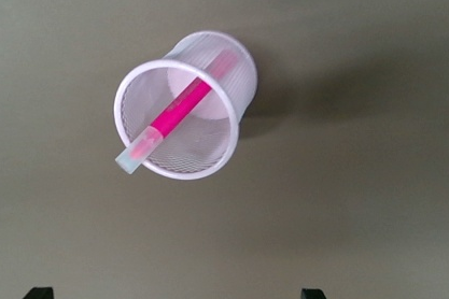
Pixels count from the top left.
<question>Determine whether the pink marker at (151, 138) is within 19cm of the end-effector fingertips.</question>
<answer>Yes.</answer>
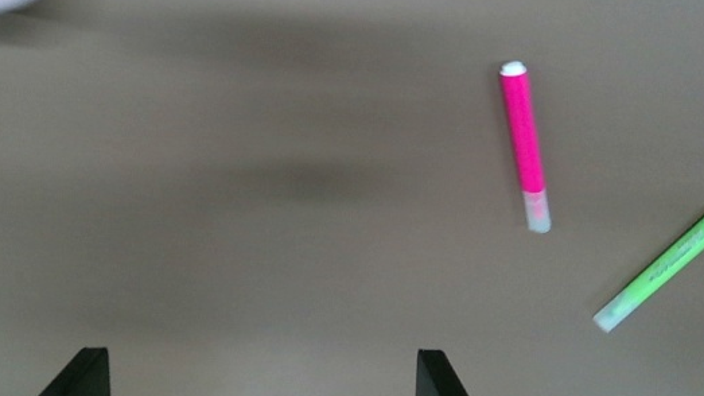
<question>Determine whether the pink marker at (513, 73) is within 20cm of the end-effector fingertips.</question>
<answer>No.</answer>
